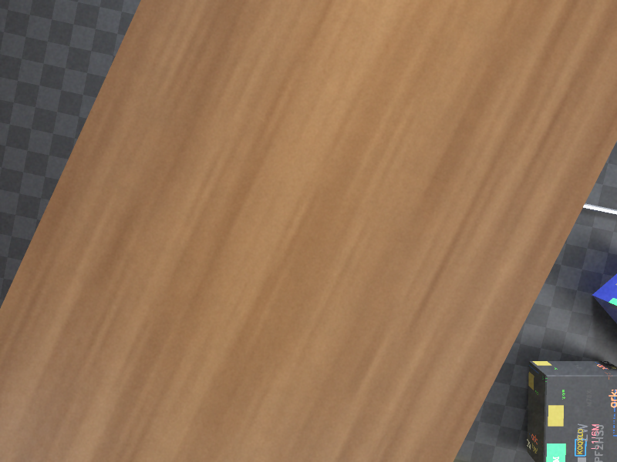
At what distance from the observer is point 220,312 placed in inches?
9.72

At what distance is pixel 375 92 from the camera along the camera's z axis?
9.51 inches

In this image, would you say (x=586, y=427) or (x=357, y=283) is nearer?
(x=357, y=283)

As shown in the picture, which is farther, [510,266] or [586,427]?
[586,427]

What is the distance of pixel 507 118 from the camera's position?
0.24 metres

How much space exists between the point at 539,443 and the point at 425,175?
324 millimetres

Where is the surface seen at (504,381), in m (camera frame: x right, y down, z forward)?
(0.137, 0.105, 0.526)

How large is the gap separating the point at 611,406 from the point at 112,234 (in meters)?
0.38

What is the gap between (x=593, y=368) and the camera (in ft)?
1.65

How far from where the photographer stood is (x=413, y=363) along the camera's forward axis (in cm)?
24.8

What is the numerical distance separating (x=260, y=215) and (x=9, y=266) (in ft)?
1.10

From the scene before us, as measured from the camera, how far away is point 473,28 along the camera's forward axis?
0.24 meters

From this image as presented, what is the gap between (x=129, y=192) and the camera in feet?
0.80

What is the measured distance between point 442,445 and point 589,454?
28.8 cm

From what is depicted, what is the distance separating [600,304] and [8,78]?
433mm

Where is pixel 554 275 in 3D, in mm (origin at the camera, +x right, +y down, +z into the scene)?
(170, 31, 520)

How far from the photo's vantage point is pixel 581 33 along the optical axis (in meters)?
0.24

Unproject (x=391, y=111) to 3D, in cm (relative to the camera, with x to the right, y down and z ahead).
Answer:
(2.7, -3.9, 24.2)

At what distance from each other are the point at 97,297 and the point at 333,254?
0.258 ft

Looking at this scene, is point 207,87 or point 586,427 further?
point 586,427

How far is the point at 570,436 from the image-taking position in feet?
1.61
